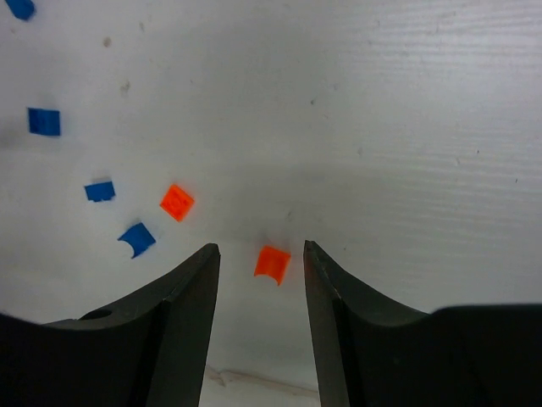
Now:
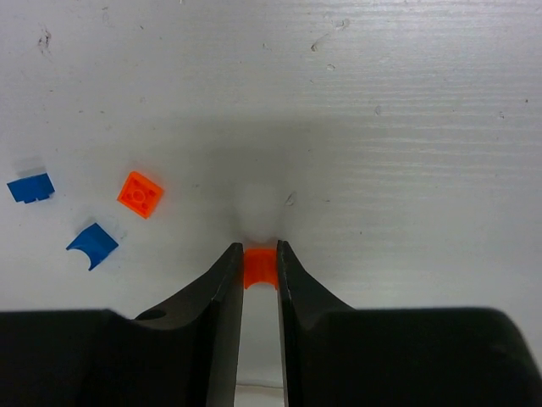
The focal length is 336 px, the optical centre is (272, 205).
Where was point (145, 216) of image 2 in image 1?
[178, 220]
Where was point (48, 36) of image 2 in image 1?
[128, 84]
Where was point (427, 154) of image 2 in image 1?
[398, 189]
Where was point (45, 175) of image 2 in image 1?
[110, 182]
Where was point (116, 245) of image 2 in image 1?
[154, 241]
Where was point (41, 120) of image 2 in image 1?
[114, 142]
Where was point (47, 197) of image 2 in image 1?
[110, 198]
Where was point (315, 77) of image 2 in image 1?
[313, 124]
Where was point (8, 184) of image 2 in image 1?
[85, 187]
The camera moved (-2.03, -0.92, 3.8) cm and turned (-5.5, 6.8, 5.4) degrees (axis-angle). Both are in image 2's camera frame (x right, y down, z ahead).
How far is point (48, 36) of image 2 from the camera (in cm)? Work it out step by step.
Match in image 1: (128, 84)
Lens distortion: small
Corrected for the turn = (128, 84) rotated by (5.5, -6.8, -5.4) degrees = (57, 55)
Disparity in y = 55 - 36 = 19 px
Pixels from centre = 55 - 205 = -150 px
Depth = (focal length * move down - pixels from centre * move ahead) / disparity = (336 * (-0.92) - (-150) * 3.8) / 19 = (-309.12 - (-570)) / 19 = 260.88 / 19 = 13.7 cm
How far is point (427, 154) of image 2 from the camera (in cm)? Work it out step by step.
Match in image 1: (398, 189)
Lens distortion: small
Corrected for the turn = (398, 189) rotated by (5.5, -6.8, -5.4) degrees = (352, 148)
Disparity in x = 352 - 427 = -75 px
Pixels from centre = 352 - 272 = 80 px
Depth = (focal length * move right - pixels from centre * move ahead) / disparity = (336 * (-2.03) - 80 * 3.8) / (-75) = (-682.08 - 304) / (-75) = -986.08 / (-75) = 13.1 cm
